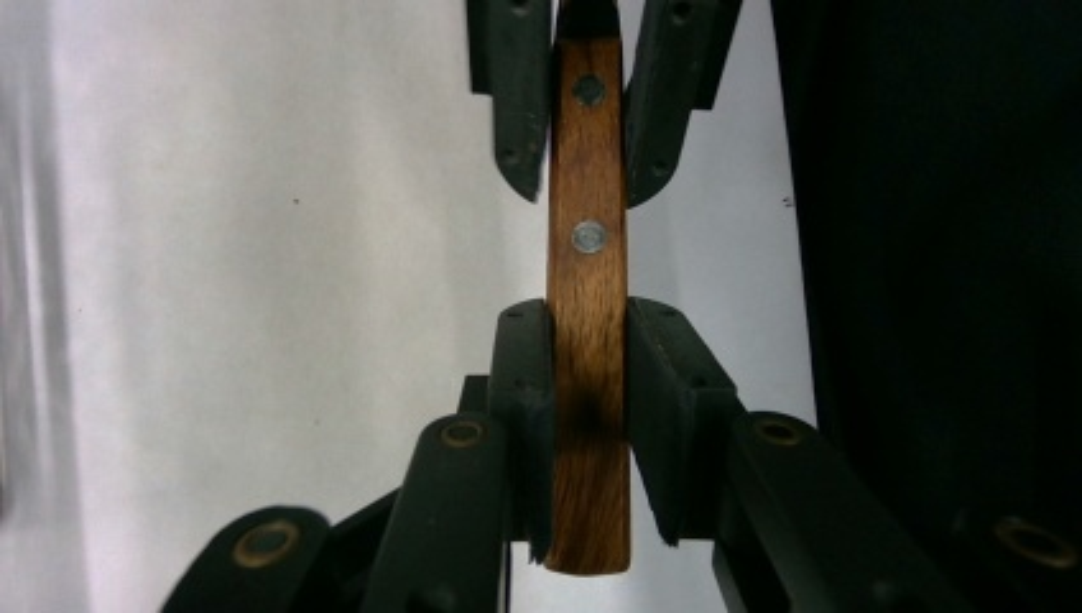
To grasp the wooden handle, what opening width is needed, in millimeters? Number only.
12
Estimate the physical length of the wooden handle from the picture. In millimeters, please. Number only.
83
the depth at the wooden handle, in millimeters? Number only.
87
